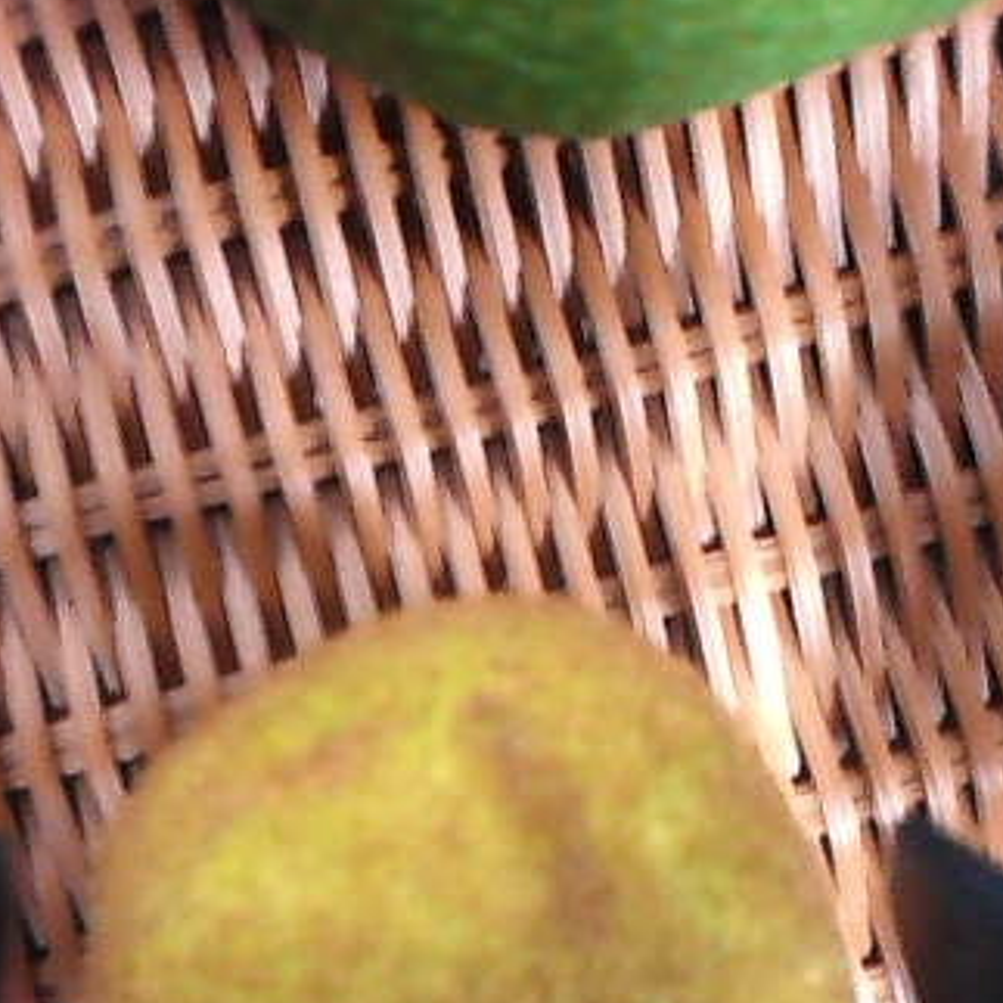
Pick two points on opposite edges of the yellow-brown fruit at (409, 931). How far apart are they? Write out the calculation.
Real size: about 5.2 cm
Opposite edges: (91, 931), (836, 931)
Size in pixels = 836 - 91 = 745 px
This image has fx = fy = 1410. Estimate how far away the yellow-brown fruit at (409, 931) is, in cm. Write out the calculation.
Depth = focal length * real size / size in pixels = 1410 * 5.2 / 745 = 9.8 cm
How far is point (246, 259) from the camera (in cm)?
13.3
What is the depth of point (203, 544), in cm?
13.5
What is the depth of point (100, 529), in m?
0.134
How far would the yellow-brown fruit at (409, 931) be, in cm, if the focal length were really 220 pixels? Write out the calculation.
Depth = focal length * real size / size in pixels = 220 * 5.2 / 745 = 1.5 cm
